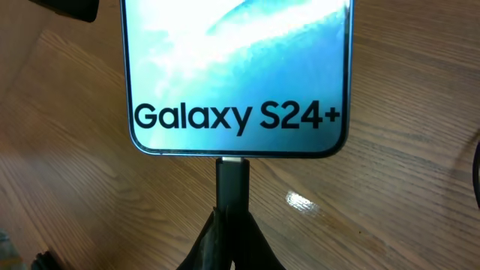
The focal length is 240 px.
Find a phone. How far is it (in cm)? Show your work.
Location: (236, 75)
Edges: (126, 79), (350, 79)
Size in pixels = 350 − 126 = 224 px
Physical size ≈ 6.8 cm
Distance from the camera = focal length × physical size ÷ size in pixels = 240 × 6.8 ÷ 224 = 7.3 cm
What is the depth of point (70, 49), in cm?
56.3
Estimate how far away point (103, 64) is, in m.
0.51
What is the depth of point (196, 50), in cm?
7.3
